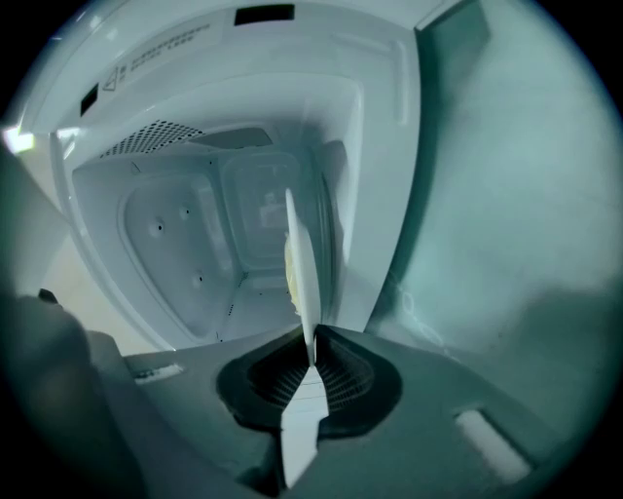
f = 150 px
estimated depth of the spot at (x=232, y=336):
0.228 m
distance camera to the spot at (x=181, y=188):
0.195 m
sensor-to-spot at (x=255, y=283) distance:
0.356 m
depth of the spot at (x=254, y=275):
0.373 m
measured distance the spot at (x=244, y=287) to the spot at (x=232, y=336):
0.133 m
